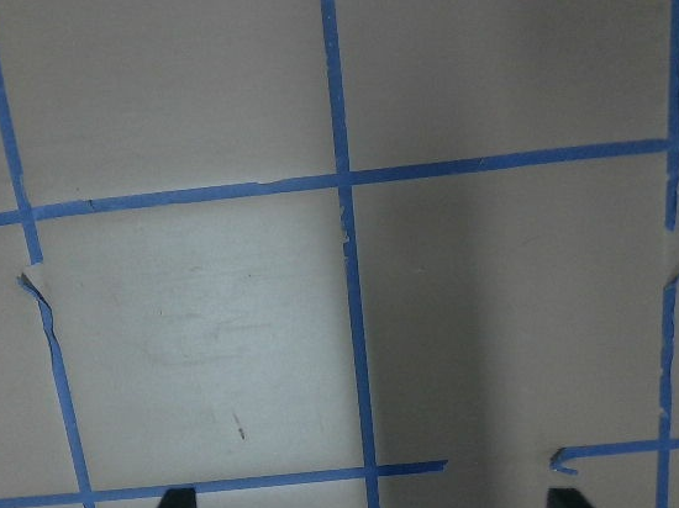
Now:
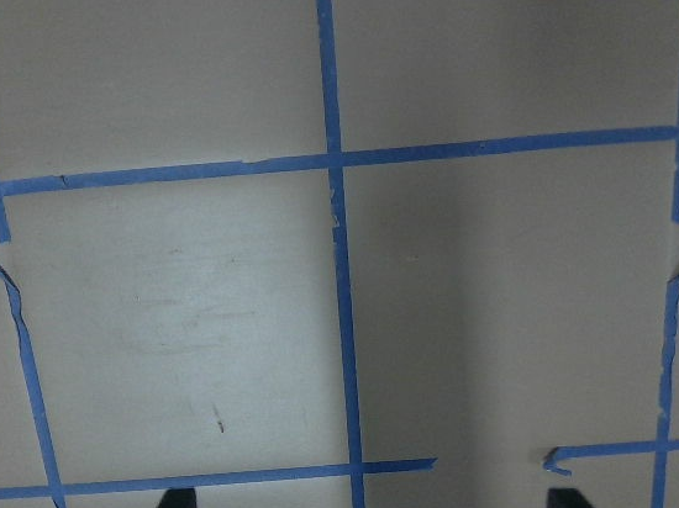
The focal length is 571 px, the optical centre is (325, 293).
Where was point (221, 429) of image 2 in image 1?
[242, 436]
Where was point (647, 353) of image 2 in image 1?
[647, 355]
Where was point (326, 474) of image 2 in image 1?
[342, 477]
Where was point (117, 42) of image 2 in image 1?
[140, 76]
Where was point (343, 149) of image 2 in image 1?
[352, 169]
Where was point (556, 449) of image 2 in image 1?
[562, 449]
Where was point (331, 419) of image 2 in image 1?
[346, 425]
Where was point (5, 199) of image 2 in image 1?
[37, 223]
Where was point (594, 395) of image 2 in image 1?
[597, 396]
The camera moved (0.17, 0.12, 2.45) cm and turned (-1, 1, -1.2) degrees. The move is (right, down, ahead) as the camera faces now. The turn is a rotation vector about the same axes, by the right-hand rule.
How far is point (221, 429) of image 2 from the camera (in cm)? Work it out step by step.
Same point in image 1: (242, 436)
Lens distortion: small
Without the rotation = (242, 436) rotated by (1, -1, 1.2) degrees = (229, 424)
Parallax in x = 229 - 221 = 8 px, too small to triangulate
Depth ≈ 45.2 cm
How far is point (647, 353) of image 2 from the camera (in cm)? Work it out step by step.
Same point in image 1: (647, 355)
Lens distortion: small
Without the rotation = (647, 355) rotated by (1, -1, 1.2) degrees = (632, 351)
Parallax in x = 632 - 647 = -15 px
Pixels from centre = 632 - 325 = 307 px
Depth = (focal length * move right - pixels from centre * move ahead) / parallax = (571 * 0.17 - 307 * 2.45) / (-15) = (97.07 - 752.15) / (-15) = -655.08 / (-15) = 43.7 cm
